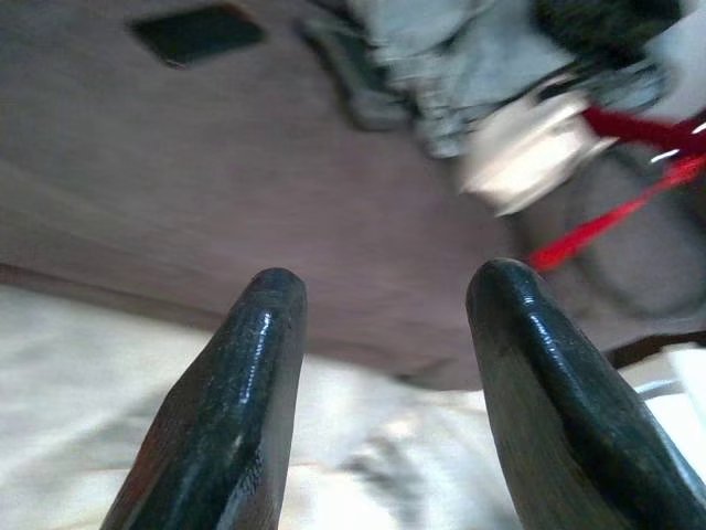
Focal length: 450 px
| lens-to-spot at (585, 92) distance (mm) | 631 |
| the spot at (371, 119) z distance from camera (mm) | 581 |
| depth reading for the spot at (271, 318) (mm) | 74 |
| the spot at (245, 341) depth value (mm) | 67 |
